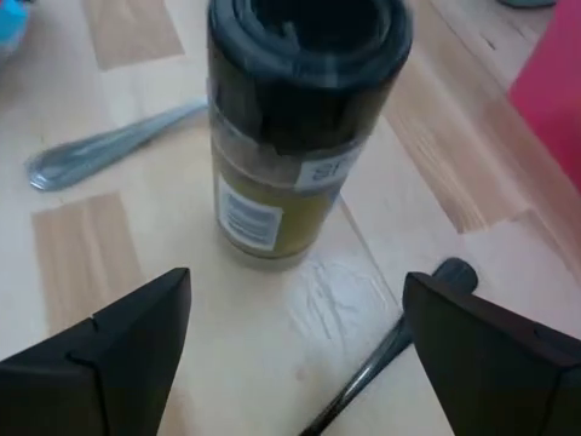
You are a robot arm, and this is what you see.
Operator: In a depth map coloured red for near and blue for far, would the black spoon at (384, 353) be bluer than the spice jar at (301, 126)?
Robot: Yes.
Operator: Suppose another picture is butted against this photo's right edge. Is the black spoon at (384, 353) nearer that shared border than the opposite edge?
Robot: Yes.
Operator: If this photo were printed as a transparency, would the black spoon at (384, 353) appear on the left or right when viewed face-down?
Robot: Left.
